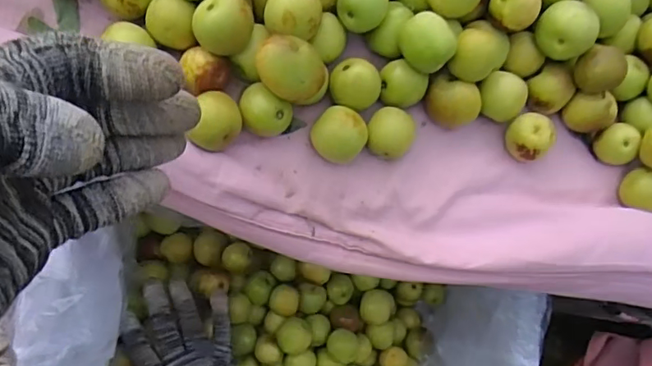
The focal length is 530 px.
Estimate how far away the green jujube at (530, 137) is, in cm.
35.2
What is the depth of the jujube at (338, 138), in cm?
32.7
